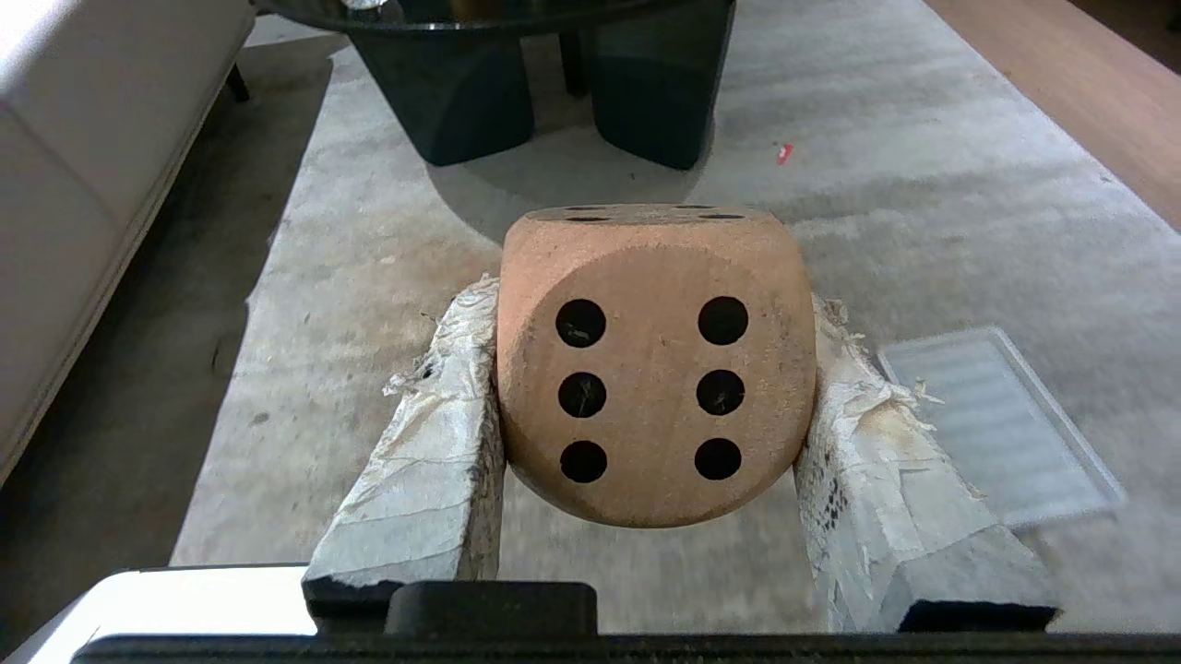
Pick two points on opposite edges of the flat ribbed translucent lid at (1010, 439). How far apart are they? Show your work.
Actual size: about 27.3 cm
Opposite edges: (932, 337), (1069, 517)
Apparent size = sqrt((1069 - 932)^2 + (517 - 337)^2) = 226 px
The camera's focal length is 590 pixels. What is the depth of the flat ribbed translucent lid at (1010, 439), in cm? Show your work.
Distance from the camera = focal length * actual size / apparent size = 590 * 27.3 / 226 = 71.3 cm
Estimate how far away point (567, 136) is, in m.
1.249
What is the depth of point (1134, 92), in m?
1.166
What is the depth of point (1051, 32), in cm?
133.3
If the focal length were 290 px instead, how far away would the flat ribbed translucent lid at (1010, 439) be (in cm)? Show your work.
Distance from the camera = focal length * actual size / apparent size = 290 * 27.3 / 226 = 35.0 cm
